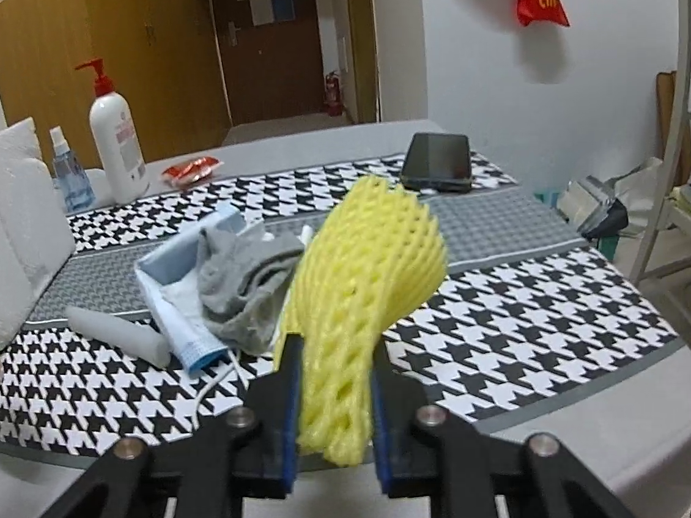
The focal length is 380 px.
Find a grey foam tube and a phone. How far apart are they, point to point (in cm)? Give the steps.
Grey foam tube: pixel (120, 334), depth ≈ 21.8 cm
Phone: pixel (439, 161), depth ≈ 41.1 cm
Gap across the image ≈ 30.8 cm
Depth gap = 41.1 - 21.8 = 19.3 cm
Straight-line distance = sqrt(gap across the image^2 + depth gap^2) = sqrt(30.8^2 + 19.3^2) = 36.3 cm
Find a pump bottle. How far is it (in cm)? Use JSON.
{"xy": [118, 138], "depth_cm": 40.5}
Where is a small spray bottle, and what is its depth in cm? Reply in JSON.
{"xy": [68, 181], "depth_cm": 44.3}
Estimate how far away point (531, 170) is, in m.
1.488
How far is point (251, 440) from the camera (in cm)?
7.1
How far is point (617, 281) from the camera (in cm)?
22.6
